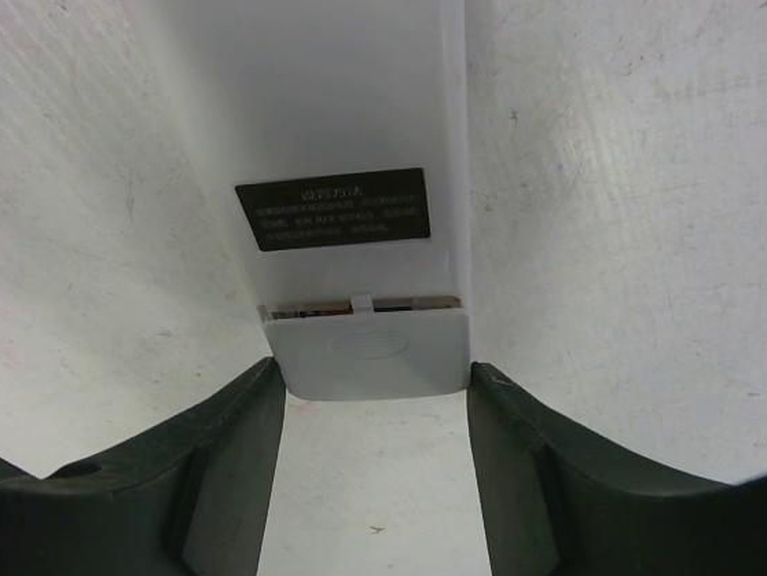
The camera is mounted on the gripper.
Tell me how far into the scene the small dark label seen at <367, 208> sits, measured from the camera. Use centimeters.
10.5
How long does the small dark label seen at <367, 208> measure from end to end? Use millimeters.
35
